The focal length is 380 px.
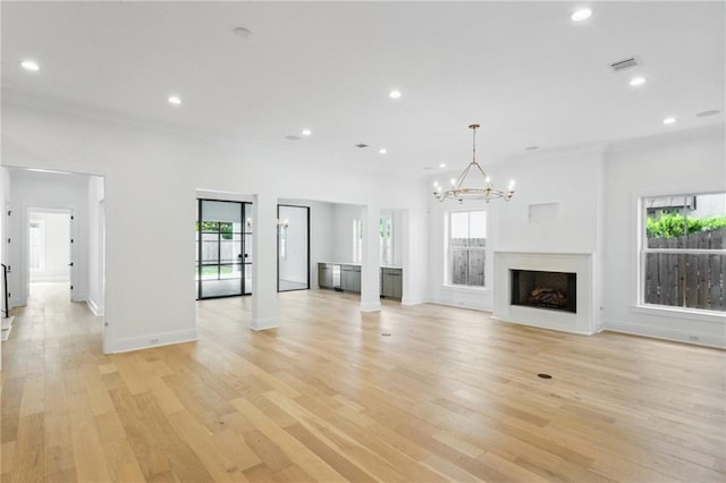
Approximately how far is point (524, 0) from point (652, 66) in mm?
1857

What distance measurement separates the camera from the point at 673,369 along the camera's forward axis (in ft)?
14.4

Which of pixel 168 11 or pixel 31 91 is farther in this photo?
pixel 31 91

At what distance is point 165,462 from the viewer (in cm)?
248

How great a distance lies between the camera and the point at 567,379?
13.3ft

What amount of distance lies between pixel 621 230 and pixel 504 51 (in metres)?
4.51

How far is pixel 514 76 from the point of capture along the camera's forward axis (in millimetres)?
3680

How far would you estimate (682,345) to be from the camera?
5.41m

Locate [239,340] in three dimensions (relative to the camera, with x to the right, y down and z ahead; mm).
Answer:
(-1782, 1437, 5520)

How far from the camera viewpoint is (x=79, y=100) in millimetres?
4320

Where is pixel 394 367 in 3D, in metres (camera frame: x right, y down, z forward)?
(0.36, 1.44, 4.36)

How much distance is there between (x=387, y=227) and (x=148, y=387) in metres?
8.07

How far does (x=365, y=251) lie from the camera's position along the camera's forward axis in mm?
7980

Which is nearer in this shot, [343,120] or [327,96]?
[327,96]

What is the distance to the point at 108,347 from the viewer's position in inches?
190

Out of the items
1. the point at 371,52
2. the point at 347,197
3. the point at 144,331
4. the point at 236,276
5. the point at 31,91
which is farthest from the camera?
the point at 236,276

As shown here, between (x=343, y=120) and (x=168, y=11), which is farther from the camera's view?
(x=343, y=120)

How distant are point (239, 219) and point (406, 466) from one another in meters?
9.14

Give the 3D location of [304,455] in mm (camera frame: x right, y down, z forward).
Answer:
(-394, 1444, 2574)

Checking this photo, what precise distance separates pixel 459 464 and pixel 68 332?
629cm

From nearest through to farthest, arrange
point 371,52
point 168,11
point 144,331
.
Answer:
point 168,11 → point 371,52 → point 144,331

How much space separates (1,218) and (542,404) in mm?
8528

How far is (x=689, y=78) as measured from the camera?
12.4 ft
